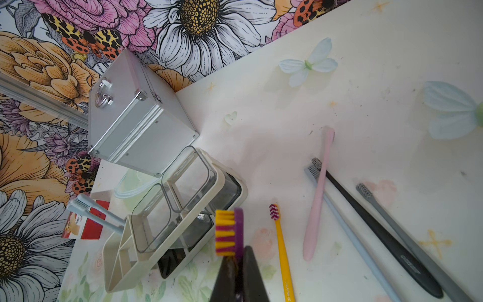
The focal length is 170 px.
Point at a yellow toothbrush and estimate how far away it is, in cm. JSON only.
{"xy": [274, 208], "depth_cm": 26.5}
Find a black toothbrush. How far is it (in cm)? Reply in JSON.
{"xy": [413, 266], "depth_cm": 18.3}
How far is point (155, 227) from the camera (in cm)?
25.9
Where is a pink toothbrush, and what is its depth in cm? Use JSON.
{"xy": [314, 217], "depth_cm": 24.8}
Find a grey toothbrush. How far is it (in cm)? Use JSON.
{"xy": [436, 272], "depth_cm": 17.7}
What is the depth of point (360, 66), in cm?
29.4
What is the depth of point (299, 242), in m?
0.248
